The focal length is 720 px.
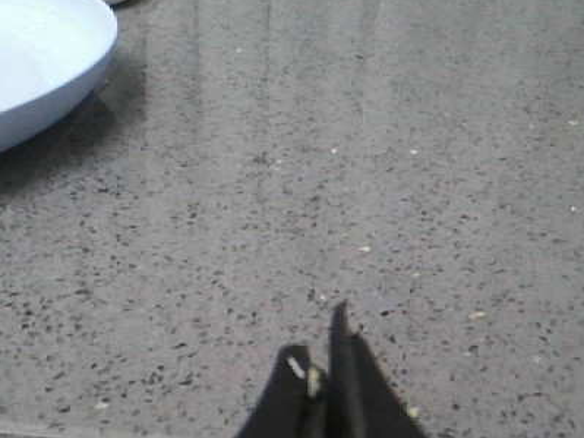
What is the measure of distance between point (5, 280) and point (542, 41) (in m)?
0.344

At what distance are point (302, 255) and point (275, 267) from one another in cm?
1.1

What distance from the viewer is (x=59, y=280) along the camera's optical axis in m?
0.229

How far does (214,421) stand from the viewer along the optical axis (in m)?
0.185

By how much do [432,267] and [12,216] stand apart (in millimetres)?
147

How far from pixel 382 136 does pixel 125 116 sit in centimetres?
11.6

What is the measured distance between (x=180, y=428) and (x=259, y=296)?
54mm

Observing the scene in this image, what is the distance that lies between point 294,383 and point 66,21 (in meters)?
0.322

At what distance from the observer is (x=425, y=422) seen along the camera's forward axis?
0.187 m

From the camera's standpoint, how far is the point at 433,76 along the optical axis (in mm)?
382

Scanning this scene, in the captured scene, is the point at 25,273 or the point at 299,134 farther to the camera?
the point at 299,134

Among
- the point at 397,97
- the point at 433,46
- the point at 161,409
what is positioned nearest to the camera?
the point at 161,409

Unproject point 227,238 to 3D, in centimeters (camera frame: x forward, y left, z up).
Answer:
(25.1, 2.2, -0.7)

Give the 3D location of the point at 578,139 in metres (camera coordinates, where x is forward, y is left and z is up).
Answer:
(0.326, -0.131, 0.036)

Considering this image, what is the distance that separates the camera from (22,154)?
0.963 feet

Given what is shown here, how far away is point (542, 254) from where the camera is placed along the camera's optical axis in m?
0.250

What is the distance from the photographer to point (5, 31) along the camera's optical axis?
38.5 cm

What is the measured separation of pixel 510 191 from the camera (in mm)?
285

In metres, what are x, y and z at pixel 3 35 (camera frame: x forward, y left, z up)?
(0.383, 0.151, 0.096)

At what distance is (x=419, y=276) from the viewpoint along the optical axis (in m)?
0.237

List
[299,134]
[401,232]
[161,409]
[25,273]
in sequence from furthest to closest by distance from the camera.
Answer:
[299,134] → [401,232] → [25,273] → [161,409]

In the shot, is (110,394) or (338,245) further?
(338,245)
